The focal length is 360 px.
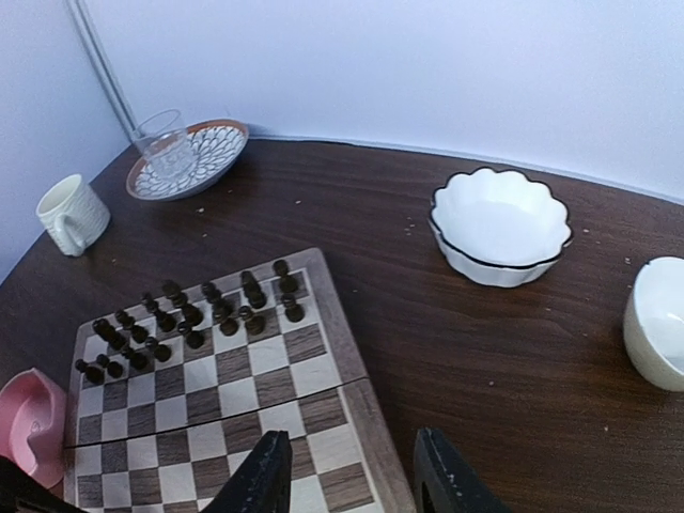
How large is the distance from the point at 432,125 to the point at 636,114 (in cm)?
28.1

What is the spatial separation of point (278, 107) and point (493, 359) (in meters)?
0.480

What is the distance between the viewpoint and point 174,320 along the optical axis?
0.308m

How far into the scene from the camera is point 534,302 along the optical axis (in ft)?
0.981

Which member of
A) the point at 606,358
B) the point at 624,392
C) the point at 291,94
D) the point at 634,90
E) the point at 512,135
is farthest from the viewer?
the point at 291,94

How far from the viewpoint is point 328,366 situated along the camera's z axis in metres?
0.264

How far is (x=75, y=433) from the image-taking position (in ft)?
0.779

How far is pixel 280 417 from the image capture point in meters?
0.240

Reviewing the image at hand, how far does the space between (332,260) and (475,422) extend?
0.207 metres

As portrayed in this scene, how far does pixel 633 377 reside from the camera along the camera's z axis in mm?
231

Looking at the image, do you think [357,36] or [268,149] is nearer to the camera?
[357,36]

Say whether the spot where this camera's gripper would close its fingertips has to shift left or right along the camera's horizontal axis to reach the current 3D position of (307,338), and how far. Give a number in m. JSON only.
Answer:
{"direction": "left", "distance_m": 0.034}

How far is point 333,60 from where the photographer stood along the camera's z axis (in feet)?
1.478

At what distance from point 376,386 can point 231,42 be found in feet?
1.706

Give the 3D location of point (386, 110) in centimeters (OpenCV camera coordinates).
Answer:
(5.5, -20.1, 48.1)

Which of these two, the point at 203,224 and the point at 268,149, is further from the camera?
the point at 268,149

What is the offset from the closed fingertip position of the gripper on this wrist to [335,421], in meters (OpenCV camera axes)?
(-0.010, 0.062, 0.142)

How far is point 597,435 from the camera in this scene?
0.687 feet

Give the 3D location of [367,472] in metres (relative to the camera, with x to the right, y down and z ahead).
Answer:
(0.013, 0.143, 0.207)

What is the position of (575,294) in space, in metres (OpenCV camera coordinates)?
(0.217, 0.039, 0.297)

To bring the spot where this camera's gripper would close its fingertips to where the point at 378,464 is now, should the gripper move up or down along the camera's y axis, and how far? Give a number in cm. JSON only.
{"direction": "down", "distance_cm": 8.3}

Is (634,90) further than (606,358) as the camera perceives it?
Yes

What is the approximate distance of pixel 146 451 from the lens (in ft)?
0.746

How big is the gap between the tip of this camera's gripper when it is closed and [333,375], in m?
0.171

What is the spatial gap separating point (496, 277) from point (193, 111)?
1.976 feet

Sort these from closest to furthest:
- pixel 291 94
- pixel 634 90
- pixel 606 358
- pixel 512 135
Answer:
pixel 606 358 → pixel 634 90 → pixel 512 135 → pixel 291 94

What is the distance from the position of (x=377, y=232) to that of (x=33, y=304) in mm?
505
